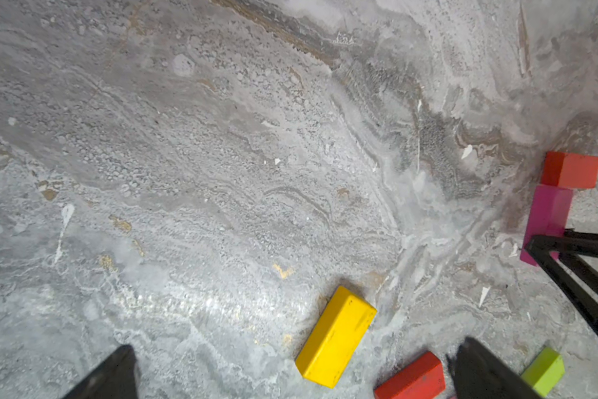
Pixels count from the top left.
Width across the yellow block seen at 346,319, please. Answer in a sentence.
The estimated width of the yellow block seen at 346,319 is 32 mm.

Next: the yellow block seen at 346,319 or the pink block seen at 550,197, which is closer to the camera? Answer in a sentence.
Of the pink block seen at 550,197 and the yellow block seen at 346,319, the one nearer the lens is the yellow block.

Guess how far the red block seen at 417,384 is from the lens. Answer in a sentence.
The range from the camera to the red block seen at 417,384 is 261 mm.

